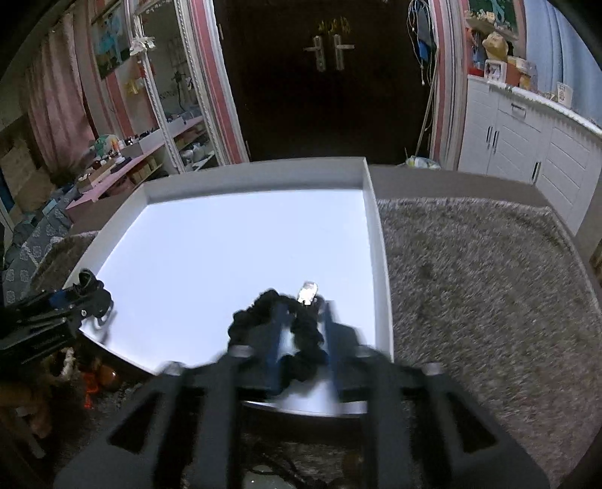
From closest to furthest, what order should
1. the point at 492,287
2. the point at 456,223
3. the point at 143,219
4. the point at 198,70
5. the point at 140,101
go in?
the point at 492,287 → the point at 456,223 → the point at 143,219 → the point at 198,70 → the point at 140,101

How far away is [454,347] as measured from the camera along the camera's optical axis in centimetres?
11.8

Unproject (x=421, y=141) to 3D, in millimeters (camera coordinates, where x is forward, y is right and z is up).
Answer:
(1420, 882, 778)

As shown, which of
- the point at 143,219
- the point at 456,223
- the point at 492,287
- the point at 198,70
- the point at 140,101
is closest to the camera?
the point at 492,287

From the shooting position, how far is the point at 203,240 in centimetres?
22.3

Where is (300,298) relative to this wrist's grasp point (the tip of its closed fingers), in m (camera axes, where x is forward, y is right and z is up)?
(0.013, -0.002, 0.005)

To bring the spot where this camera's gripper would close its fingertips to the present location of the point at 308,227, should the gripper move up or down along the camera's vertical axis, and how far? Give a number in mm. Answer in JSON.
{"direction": "up", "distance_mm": 56}

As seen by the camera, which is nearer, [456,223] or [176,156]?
[456,223]

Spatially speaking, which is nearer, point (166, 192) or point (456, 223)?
point (456, 223)

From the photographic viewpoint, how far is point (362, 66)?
44.22 inches

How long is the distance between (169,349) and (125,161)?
4.889 feet

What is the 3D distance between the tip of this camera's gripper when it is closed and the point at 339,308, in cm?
3.5

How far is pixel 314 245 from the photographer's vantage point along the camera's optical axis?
0.653ft

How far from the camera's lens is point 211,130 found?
1.257 meters

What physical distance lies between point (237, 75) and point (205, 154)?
2.865ft

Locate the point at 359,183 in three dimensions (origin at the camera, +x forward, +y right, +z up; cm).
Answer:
(25.0, 6.5, 7.2)

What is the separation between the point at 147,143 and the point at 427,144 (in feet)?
6.423

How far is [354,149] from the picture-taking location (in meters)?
1.582

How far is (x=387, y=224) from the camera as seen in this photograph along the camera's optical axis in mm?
208

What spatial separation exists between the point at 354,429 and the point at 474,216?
0.233 m

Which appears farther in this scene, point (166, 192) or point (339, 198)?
point (166, 192)

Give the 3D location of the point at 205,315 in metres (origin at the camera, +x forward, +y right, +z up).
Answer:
(0.161, -0.074, -0.052)

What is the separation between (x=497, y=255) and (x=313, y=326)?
0.604ft

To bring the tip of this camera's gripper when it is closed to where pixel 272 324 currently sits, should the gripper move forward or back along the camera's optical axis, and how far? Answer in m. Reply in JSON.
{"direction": "back", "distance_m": 0.029}

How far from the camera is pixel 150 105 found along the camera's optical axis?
1127mm

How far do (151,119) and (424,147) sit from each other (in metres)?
2.016

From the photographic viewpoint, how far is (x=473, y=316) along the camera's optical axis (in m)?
0.129
